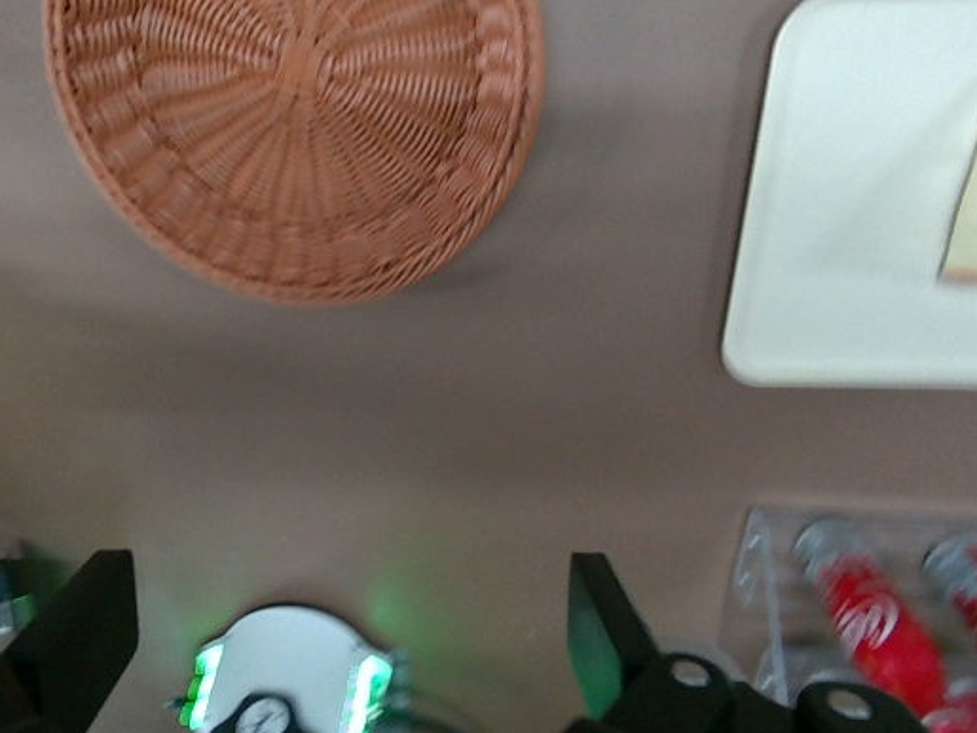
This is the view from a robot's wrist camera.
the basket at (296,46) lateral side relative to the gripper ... Left.
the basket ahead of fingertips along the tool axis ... 333 millimetres.
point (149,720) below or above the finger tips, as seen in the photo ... Below.
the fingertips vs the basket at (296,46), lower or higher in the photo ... Lower.
